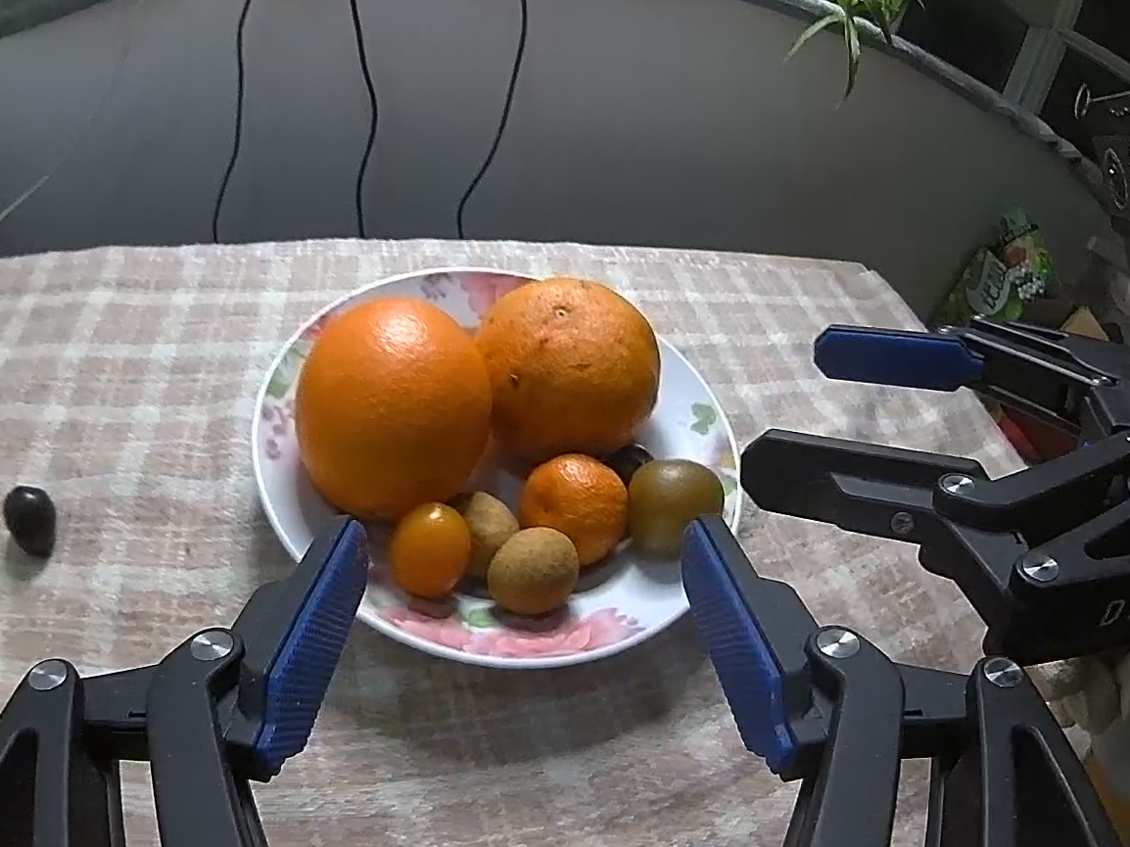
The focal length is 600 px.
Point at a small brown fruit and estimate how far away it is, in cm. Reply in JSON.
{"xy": [534, 573], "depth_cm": 16.8}
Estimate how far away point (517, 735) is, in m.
0.160
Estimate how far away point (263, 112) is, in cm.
38.2
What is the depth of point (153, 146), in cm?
37.5
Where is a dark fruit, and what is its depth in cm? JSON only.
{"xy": [27, 506], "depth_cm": 15.5}
